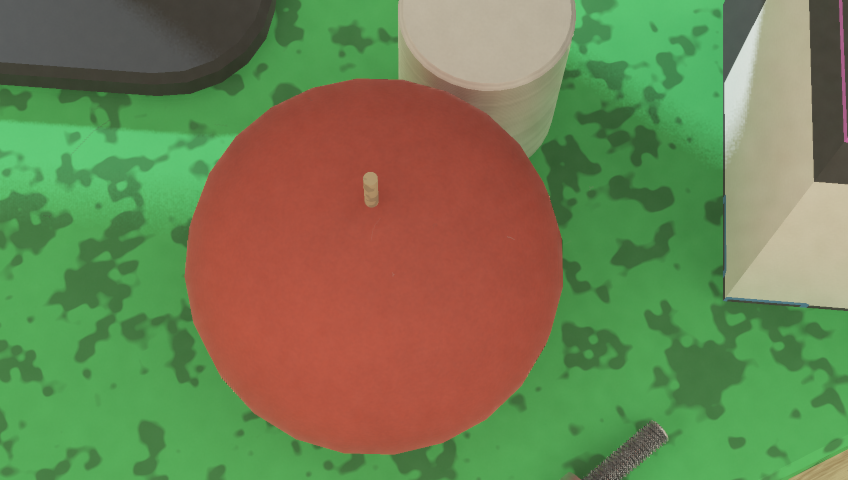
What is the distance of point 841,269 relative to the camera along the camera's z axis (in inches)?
10.80

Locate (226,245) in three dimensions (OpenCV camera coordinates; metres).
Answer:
(-0.036, 0.001, 0.239)

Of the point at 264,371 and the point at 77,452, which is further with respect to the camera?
the point at 77,452

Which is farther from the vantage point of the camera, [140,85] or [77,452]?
[140,85]

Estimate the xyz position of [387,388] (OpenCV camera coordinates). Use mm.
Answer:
(-7, 27, 234)

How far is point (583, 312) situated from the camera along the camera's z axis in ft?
0.98

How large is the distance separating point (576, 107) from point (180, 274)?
0.337 feet

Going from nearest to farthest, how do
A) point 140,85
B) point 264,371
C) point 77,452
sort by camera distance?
1. point 264,371
2. point 77,452
3. point 140,85

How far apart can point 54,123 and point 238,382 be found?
0.10m

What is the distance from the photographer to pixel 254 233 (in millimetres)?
235

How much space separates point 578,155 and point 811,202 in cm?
8.0

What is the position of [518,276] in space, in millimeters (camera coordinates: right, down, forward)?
(17, 7, 240)

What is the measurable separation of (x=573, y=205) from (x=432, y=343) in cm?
8.7

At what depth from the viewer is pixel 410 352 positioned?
0.23m

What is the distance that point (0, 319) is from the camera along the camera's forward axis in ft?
0.97

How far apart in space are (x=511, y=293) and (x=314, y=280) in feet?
0.12

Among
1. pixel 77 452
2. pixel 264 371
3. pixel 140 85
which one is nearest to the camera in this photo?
pixel 264 371

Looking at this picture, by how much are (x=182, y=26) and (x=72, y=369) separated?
8.5cm

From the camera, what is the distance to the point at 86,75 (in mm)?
308

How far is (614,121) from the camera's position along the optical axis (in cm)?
31.6

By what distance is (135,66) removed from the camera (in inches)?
12.12

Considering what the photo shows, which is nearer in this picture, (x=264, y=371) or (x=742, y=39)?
(x=264, y=371)

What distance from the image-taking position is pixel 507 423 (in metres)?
0.29
